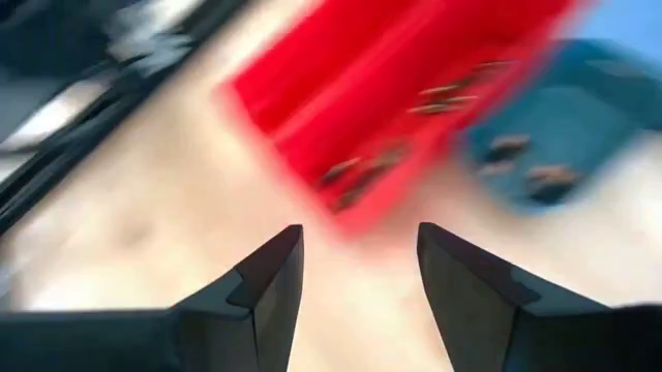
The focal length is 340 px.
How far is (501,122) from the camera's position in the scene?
349 millimetres

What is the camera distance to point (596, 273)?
281 millimetres

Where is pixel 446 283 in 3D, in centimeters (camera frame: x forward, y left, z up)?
(8.7, -3.0, -2.5)

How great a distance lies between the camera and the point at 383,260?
0.341m

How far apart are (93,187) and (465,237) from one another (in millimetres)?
543

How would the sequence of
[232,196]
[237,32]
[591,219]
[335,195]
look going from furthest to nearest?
1. [237,32]
2. [232,196]
3. [335,195]
4. [591,219]

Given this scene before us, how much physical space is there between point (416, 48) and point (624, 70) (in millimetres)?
193

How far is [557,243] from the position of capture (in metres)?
0.297

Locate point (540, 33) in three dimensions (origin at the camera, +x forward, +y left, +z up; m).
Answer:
(0.271, -0.170, 0.123)

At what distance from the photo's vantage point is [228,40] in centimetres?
54.5

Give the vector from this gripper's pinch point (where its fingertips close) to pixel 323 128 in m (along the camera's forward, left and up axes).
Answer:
(0.228, 0.018, 0.075)

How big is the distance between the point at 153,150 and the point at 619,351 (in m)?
0.560

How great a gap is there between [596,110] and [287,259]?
37.1 centimetres

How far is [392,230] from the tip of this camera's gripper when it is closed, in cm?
24.6

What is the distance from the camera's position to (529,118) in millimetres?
342

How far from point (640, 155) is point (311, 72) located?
33.0 centimetres

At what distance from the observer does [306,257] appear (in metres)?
0.368

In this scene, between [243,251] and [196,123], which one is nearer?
[243,251]

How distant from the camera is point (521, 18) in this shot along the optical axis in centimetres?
33.4

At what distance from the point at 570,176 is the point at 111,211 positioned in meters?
0.577

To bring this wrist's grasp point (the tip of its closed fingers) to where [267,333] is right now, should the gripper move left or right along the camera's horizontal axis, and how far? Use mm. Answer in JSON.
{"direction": "left", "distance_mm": 24}

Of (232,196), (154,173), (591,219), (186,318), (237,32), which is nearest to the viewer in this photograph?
(186,318)

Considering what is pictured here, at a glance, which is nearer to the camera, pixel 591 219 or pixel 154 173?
pixel 591 219

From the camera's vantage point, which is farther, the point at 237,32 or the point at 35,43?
the point at 237,32

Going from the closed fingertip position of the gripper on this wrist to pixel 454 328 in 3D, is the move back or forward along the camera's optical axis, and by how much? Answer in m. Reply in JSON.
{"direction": "back", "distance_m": 0.025}

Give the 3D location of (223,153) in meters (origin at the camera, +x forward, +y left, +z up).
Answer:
(0.458, 0.145, 0.043)

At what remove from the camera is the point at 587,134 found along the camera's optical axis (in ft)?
1.045
